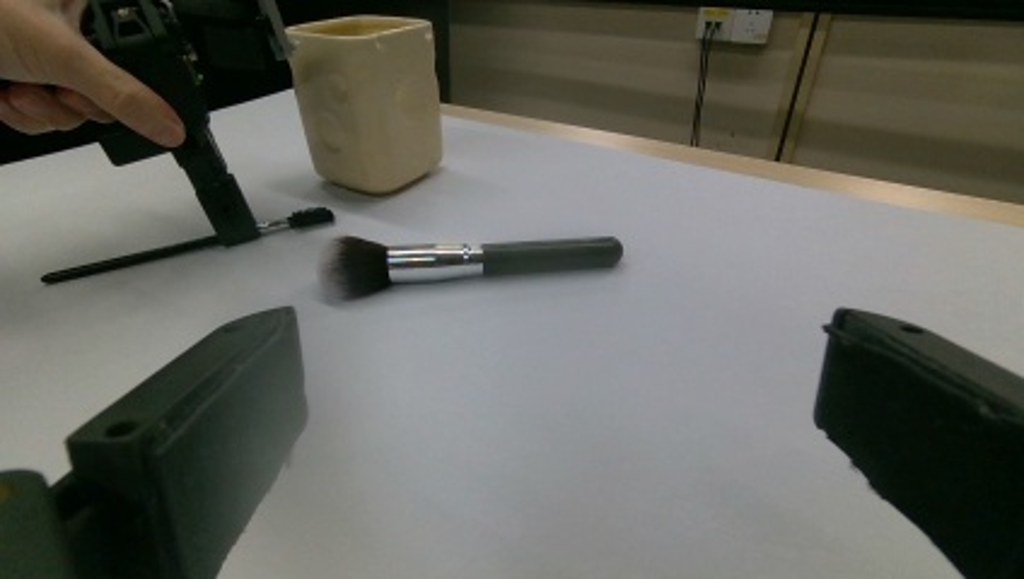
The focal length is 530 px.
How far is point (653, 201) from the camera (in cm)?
36.8
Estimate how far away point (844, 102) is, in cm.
126.4
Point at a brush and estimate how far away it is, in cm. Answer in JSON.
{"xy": [368, 266], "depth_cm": 27.7}
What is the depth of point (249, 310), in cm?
27.4
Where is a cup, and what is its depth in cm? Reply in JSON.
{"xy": [361, 61], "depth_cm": 32.6}
